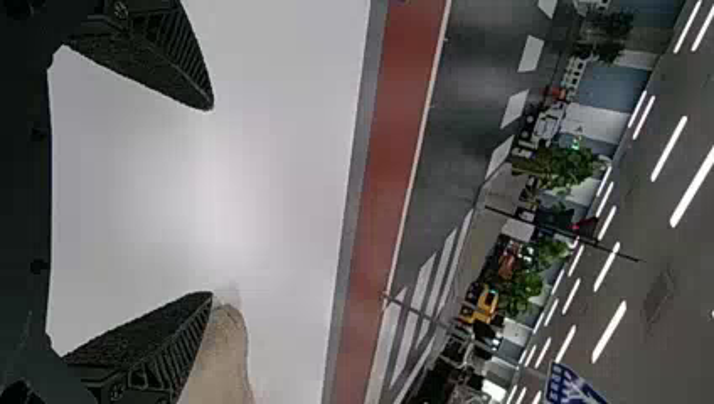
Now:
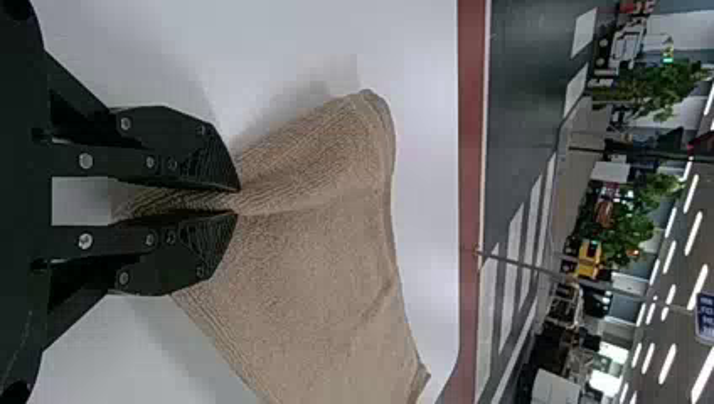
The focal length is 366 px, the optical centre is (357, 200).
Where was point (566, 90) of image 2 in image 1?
[492, 154]
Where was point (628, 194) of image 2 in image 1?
[529, 251]
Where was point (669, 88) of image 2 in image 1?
[572, 171]
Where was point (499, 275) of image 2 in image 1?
[401, 316]
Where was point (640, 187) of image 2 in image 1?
[539, 248]
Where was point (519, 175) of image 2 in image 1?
[436, 227]
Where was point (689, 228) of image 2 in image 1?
[569, 290]
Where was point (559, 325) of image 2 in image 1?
[450, 364]
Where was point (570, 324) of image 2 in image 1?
[459, 363]
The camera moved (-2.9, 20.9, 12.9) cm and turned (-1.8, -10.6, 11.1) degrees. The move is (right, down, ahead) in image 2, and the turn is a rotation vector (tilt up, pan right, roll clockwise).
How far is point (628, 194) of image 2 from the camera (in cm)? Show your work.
Same point in image 1: (529, 251)
Lens distortion: small
Corrected for the turn = (529, 251) rotated by (1.8, 10.6, -11.1) degrees = (626, 200)
Parallax in y = 200 - 194 = 6 px, too small to triangulate
Depth by eye ≈ 1123.0 cm
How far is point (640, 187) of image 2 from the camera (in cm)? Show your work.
Same point in image 1: (539, 248)
Lens distortion: small
Corrected for the turn = (539, 248) rotated by (1.8, 10.6, -11.1) degrees = (638, 194)
Parallax in y = 194 - 187 = 7 px, too small to triangulate
Depth by eye ≈ 1123.0 cm
